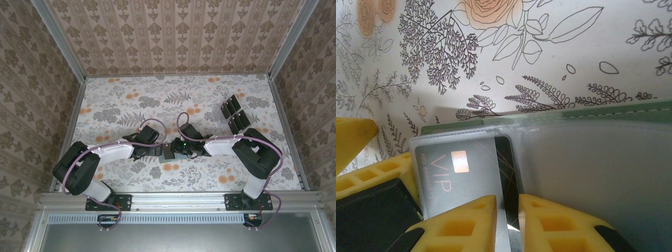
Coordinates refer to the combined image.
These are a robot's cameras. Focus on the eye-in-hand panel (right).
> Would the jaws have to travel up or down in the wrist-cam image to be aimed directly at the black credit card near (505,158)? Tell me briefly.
Direction: up.
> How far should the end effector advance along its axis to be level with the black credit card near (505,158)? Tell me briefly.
I'd say 0.8 centimeters.
